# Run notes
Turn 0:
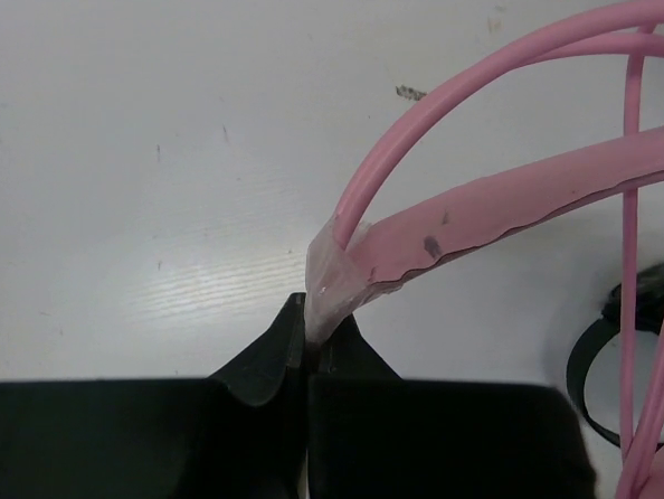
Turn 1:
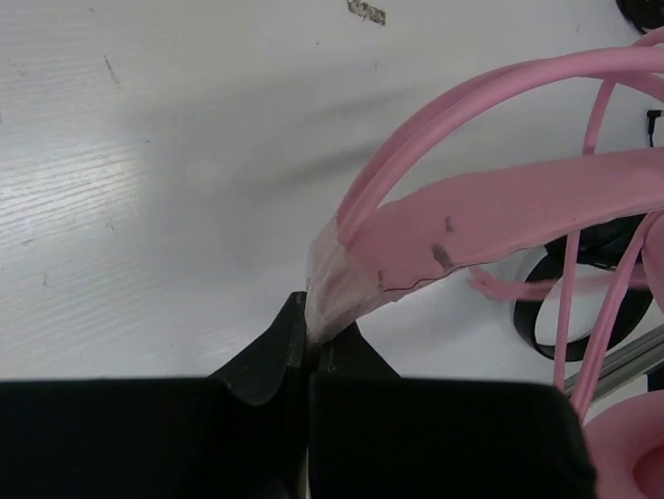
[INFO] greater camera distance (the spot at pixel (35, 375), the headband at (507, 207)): the spot at pixel (35, 375)
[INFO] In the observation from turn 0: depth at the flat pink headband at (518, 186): 11.3cm
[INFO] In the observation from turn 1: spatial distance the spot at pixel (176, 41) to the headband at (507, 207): 24.2cm
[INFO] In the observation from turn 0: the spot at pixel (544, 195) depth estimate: 11.0cm
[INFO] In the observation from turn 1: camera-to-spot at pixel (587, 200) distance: 10.9cm
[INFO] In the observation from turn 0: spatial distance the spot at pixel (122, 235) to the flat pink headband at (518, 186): 37.7cm
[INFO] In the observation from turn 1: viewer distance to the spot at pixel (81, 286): 27.5cm
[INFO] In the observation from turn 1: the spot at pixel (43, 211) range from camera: 26.1cm
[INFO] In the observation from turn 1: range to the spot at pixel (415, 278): 9.8cm
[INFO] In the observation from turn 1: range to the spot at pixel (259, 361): 8.8cm
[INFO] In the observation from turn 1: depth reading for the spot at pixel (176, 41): 27.1cm
